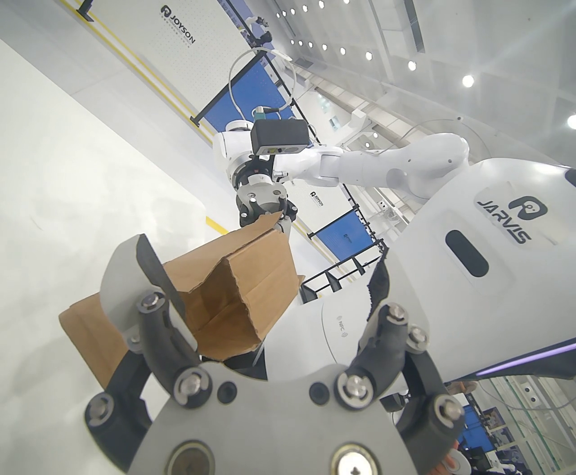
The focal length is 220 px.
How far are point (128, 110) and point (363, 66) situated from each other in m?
5.982

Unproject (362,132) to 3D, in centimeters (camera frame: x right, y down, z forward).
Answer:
(239.9, -298.3, 579.5)

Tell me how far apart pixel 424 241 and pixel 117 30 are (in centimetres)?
321.7

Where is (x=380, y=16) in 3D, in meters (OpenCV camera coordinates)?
(2.079, -4.468, 3.903)

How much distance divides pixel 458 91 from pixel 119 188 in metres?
5.657

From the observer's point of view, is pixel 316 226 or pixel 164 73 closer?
pixel 164 73

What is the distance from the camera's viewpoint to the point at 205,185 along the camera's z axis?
6.989 feet

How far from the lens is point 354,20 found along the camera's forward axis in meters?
4.451

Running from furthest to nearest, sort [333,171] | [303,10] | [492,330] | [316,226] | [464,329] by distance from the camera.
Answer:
[303,10] → [316,226] → [333,171] → [464,329] → [492,330]

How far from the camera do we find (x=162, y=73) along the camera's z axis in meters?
2.264

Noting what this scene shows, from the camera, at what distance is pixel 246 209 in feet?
0.982

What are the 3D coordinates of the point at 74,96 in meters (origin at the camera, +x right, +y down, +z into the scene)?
(-1.316, -0.946, 1.287)

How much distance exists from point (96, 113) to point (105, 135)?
1403 mm

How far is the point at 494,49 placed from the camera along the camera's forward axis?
273.3 cm

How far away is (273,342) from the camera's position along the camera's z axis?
0.506m

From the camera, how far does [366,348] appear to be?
7.2 centimetres

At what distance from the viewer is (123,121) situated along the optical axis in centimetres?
159.3

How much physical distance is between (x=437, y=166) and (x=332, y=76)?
719.6 centimetres

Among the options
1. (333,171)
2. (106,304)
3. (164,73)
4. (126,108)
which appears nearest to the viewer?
(106,304)

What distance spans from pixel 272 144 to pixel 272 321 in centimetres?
19.3

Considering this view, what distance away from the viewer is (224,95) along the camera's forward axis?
8.156 feet

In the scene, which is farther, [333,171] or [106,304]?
[333,171]

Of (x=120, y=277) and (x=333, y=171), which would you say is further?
(x=333, y=171)
